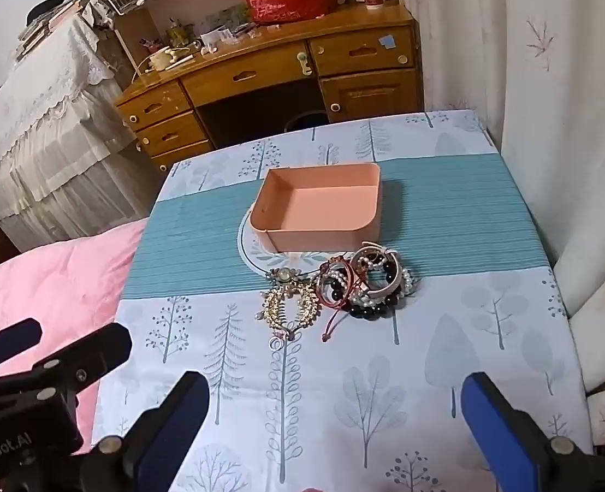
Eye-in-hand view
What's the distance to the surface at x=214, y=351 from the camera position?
approx. 0.408 meters
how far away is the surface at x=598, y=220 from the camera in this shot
approx. 0.229 meters
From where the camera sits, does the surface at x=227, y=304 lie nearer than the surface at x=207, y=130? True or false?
true
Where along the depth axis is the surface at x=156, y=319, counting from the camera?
approx. 0.472 meters
